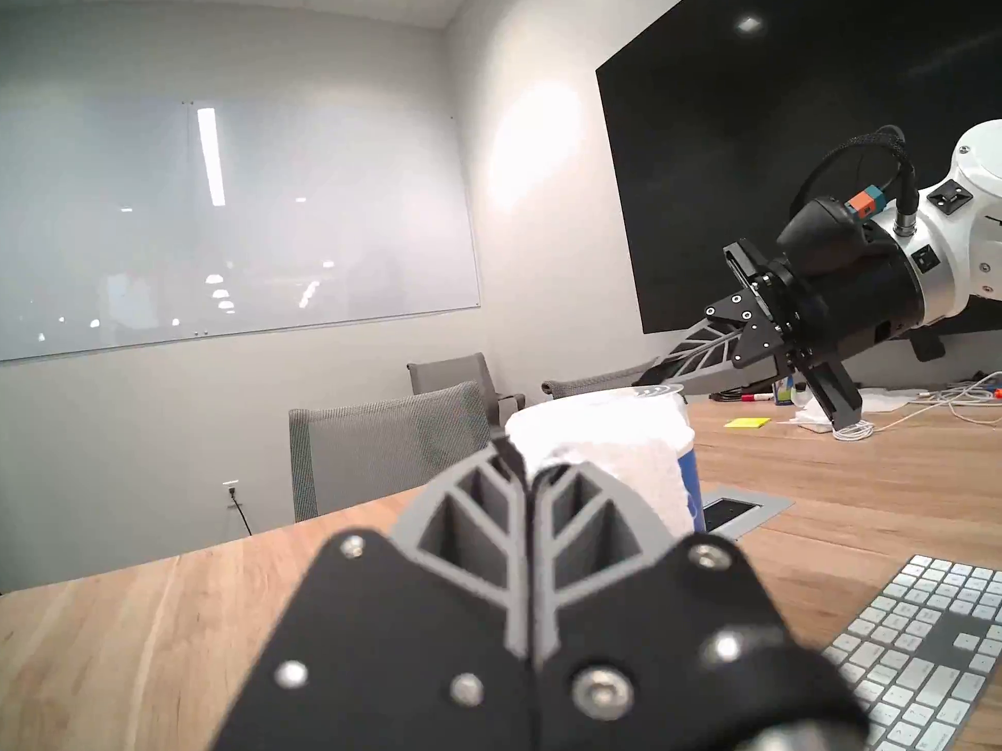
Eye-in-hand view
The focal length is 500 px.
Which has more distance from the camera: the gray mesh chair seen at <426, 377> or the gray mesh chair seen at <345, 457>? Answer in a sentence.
The gray mesh chair seen at <426, 377> is the more distant one.
